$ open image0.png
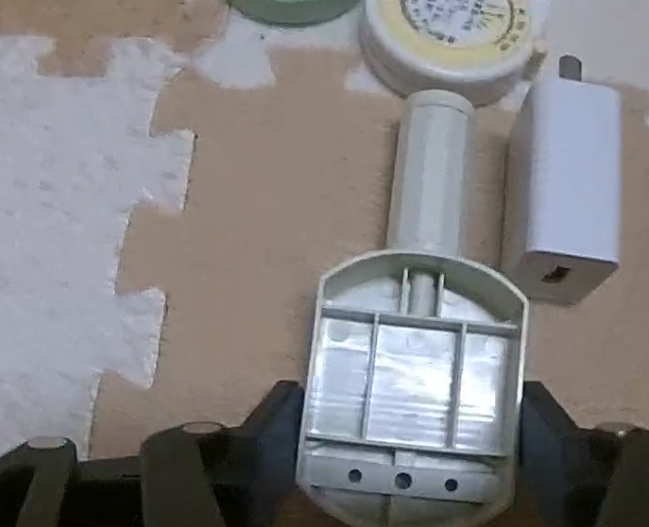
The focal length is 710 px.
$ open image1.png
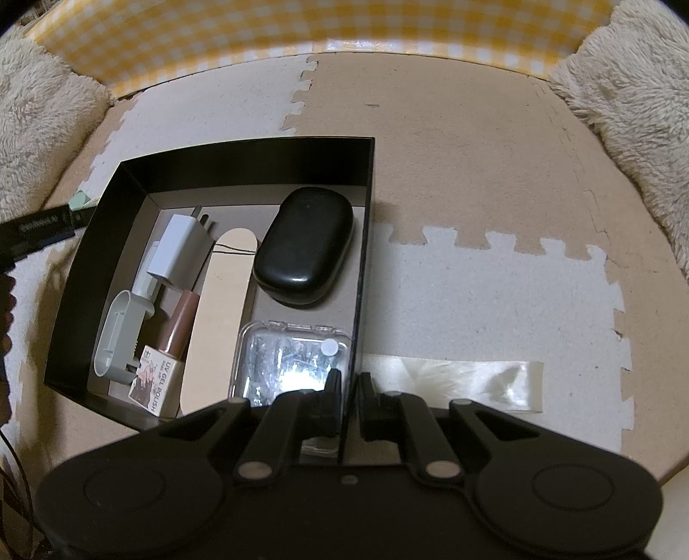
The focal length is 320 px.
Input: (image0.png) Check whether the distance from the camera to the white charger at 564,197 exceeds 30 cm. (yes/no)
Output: No
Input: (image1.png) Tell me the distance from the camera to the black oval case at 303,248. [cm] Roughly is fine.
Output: 19 cm
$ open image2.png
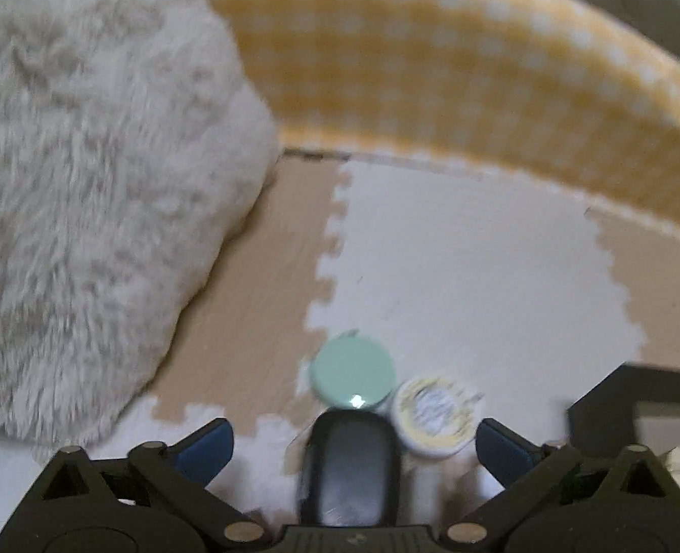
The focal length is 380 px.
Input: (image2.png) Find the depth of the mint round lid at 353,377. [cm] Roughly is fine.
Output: 22 cm
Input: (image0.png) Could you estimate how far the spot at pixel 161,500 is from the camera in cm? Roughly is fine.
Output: 9 cm
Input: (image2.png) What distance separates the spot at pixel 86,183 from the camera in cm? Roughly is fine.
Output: 15 cm
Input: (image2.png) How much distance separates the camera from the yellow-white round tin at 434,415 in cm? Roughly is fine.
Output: 20 cm
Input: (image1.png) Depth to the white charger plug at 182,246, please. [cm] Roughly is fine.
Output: 19 cm
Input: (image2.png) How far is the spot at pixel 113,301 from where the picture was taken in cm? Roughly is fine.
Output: 17 cm
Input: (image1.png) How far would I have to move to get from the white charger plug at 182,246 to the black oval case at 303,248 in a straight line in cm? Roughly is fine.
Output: 8 cm
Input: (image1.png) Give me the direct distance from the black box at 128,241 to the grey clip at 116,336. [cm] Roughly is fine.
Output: 8 cm
